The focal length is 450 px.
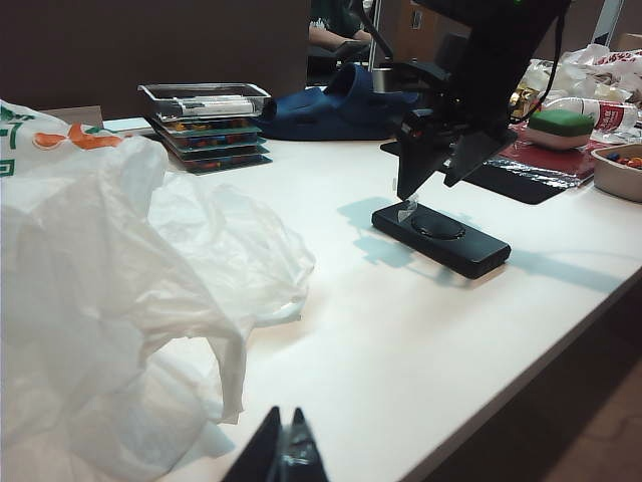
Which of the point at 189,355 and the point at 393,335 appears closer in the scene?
the point at 189,355

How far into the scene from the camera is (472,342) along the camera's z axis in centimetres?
35.9

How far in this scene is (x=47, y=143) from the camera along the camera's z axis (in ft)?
0.879

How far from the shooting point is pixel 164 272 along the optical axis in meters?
0.207

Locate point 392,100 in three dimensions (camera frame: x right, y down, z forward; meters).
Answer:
(0.112, -0.251, 0.809)

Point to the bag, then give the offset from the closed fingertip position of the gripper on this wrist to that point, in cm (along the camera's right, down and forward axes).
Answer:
(111,281), offset (-8.7, -2.1, 10.7)

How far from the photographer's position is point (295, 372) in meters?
0.317

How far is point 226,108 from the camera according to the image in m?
0.672

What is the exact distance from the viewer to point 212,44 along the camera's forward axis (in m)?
0.783

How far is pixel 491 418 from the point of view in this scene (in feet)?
1.061

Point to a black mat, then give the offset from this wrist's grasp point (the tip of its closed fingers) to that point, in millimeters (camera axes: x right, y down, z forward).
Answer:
(524, 188), offset (292, -116, 569)

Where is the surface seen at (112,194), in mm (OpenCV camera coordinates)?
(-98, -22, 207)

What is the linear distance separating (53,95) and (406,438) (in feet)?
2.219

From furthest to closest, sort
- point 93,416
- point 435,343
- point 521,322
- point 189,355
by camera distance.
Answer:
point 521,322 > point 435,343 > point 189,355 > point 93,416

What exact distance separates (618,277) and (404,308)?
0.241 meters

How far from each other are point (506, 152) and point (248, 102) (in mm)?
450

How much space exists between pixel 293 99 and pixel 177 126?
0.779ft

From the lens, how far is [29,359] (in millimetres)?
242

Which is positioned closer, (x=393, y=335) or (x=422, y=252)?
(x=393, y=335)
